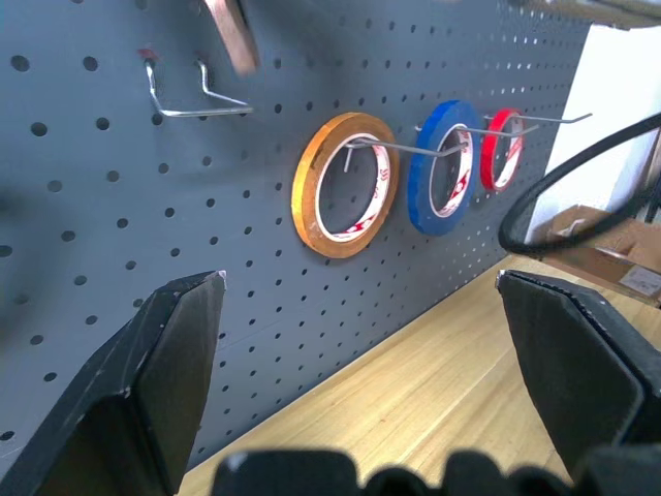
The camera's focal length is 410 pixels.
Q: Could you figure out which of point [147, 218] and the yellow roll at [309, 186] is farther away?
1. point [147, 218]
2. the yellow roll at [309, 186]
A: 2
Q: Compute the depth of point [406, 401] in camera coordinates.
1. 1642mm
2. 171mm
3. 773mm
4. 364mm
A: 4
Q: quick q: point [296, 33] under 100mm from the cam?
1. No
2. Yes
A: 1
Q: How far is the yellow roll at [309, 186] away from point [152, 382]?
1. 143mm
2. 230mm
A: 2
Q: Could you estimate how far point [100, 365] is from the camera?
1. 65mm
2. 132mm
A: 1
